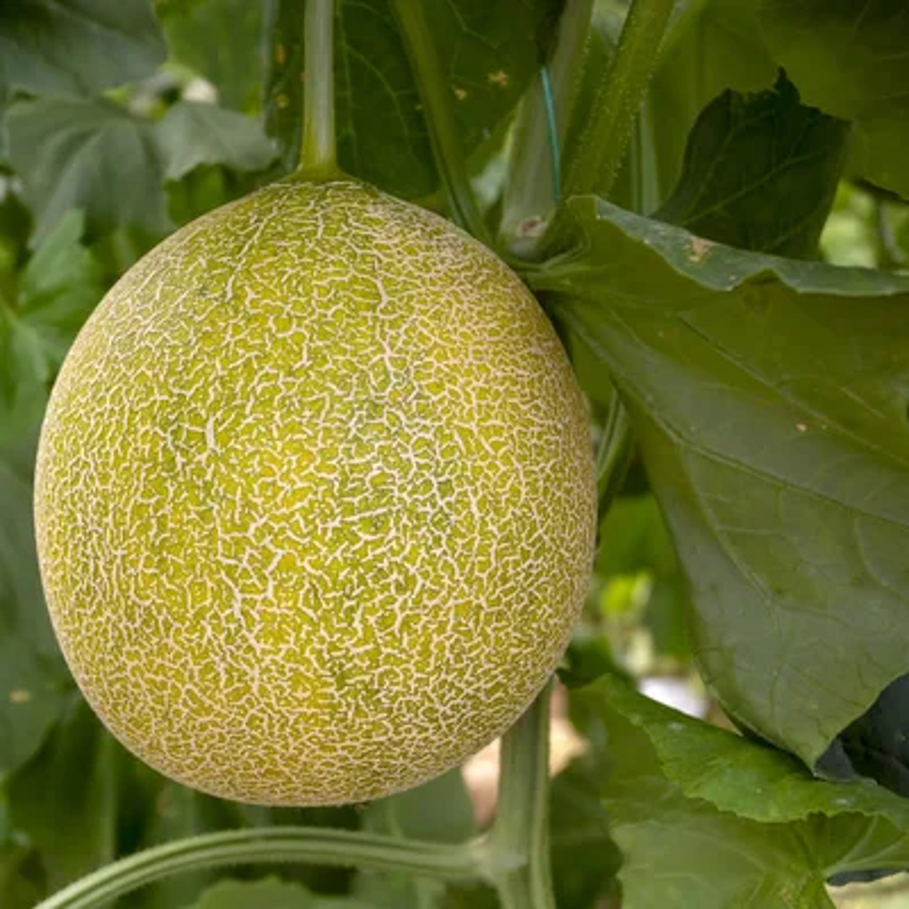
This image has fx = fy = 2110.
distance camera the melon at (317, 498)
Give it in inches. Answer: About 21.2 in.
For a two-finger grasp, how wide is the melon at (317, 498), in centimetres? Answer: About 14.7 cm.
